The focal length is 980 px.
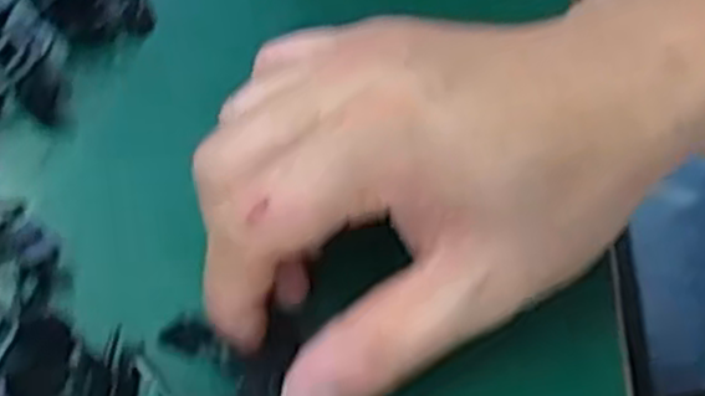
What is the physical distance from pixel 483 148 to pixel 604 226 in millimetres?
45

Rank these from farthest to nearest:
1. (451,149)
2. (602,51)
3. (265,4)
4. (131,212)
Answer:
1. (265,4)
2. (131,212)
3. (602,51)
4. (451,149)

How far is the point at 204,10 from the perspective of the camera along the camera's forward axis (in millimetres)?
368

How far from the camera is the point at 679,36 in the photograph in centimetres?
29.5

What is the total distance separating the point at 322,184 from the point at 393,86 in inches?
1.33

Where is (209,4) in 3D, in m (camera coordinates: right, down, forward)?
(-0.055, -0.075, 0.370)

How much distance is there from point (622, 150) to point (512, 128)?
0.031 m

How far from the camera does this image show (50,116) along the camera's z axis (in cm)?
33.3

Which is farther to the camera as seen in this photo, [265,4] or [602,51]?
[265,4]

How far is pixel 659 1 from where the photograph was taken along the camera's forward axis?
1.021ft

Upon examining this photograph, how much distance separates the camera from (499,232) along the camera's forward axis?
0.271 metres

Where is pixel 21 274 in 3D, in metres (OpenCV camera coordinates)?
(-0.101, 0.024, 0.294)

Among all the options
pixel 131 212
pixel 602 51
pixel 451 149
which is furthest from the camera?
pixel 131 212

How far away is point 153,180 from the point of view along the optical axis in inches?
13.17

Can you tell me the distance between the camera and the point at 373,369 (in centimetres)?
28.2

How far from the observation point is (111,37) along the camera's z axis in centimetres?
34.9

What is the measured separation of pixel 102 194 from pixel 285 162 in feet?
0.298

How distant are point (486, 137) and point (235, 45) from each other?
5.62 inches

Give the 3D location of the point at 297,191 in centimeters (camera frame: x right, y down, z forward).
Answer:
(-1.5, -0.2, 25.9)

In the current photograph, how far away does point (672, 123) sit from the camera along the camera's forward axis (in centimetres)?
28.3

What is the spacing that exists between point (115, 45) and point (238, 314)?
12.7cm

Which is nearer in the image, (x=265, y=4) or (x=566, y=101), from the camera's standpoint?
(x=566, y=101)
